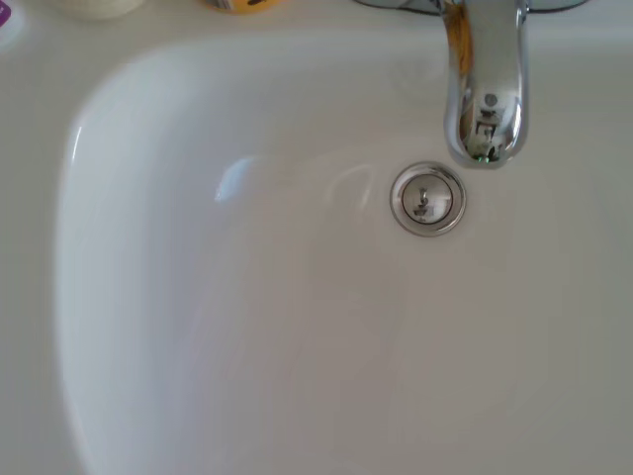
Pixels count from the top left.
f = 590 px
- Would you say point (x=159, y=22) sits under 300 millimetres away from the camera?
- nope
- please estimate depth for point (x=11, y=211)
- approx. 593 millimetres
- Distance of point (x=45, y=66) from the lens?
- approx. 609 millimetres
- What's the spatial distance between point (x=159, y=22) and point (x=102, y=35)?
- approx. 60 millimetres
